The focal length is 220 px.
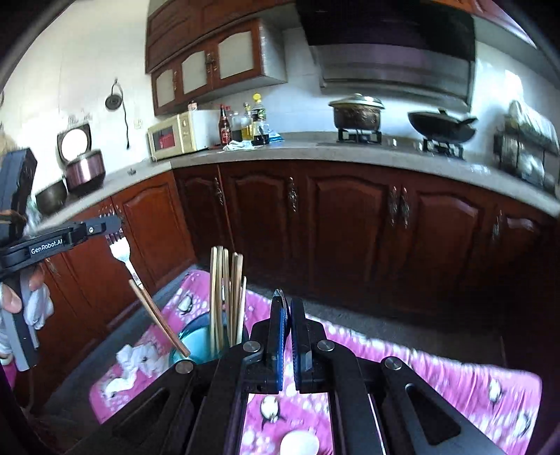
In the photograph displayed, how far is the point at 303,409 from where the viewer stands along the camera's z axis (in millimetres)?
270

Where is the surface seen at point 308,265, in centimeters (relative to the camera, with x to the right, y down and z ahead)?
(12.6, 7.8, 102.1)

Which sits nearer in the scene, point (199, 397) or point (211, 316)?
point (199, 397)

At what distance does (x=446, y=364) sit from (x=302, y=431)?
0.813 ft

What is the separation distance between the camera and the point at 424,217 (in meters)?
0.651

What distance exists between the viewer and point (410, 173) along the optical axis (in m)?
0.606

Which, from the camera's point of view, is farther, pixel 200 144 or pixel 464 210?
pixel 200 144

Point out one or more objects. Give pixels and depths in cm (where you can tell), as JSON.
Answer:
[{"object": "blue-rimmed cup", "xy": [196, 345], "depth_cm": 28.7}, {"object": "fork", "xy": [121, 254]}, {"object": "pink penguin cloth", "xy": [455, 371]}, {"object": "white spoon", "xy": [299, 443]}]

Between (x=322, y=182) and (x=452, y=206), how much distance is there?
50.2cm

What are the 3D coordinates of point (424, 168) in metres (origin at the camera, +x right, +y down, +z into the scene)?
(0.467, -0.262, 0.561)

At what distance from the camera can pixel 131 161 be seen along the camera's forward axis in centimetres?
125.5

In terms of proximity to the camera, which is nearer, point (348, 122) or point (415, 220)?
point (415, 220)

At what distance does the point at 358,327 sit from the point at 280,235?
599mm

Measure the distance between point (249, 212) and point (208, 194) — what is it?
26.7cm

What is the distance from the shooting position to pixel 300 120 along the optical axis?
1.187 metres

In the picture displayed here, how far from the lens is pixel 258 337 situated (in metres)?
0.088

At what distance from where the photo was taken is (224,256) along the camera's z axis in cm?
26.9

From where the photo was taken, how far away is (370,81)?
0.838 meters
